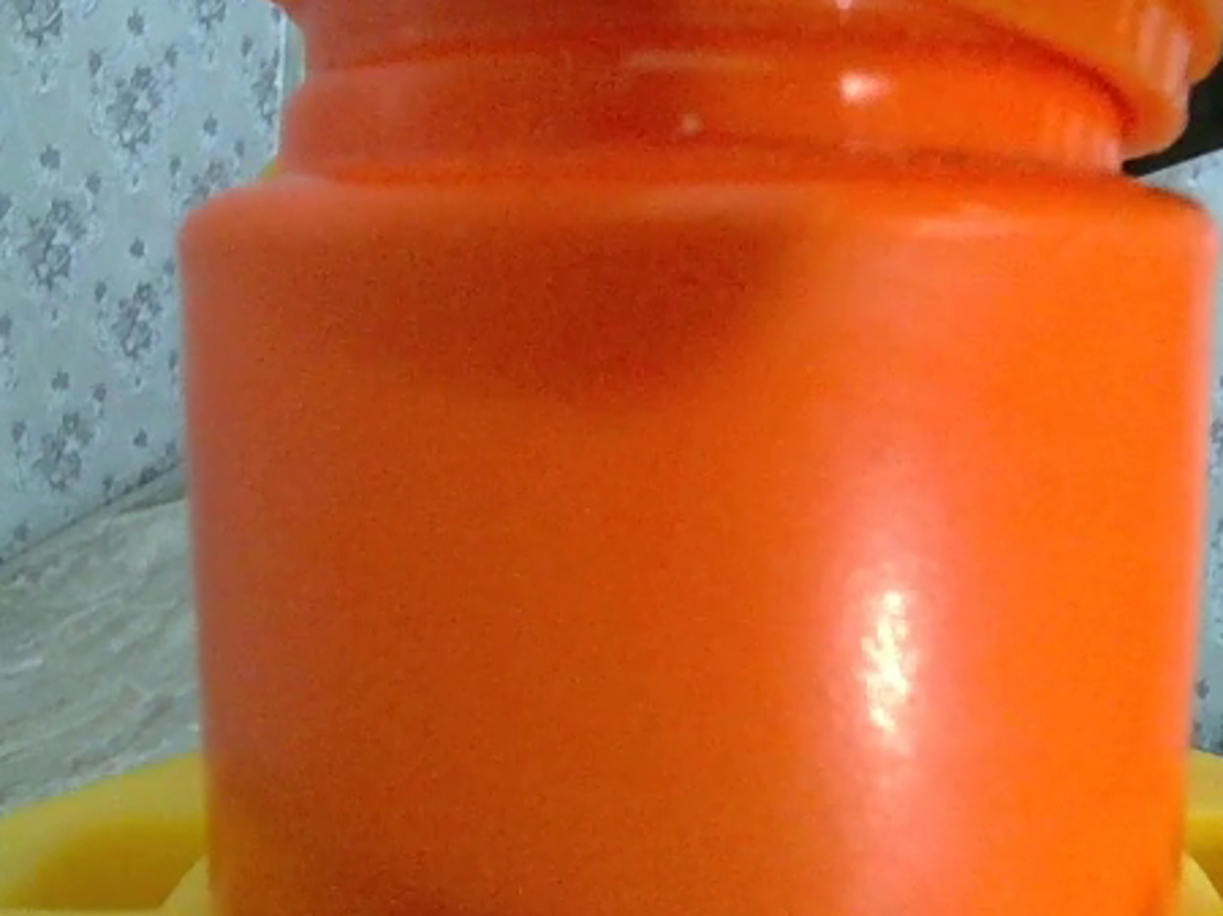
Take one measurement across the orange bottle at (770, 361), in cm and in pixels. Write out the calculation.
Actual size ≈ 4.9 cm
Opposite edges: (188, 361), (1205, 361)
Apparent size = 1205 - 188 = 1017 px
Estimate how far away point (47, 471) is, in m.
0.610
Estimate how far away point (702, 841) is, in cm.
4.6
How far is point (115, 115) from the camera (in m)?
0.578
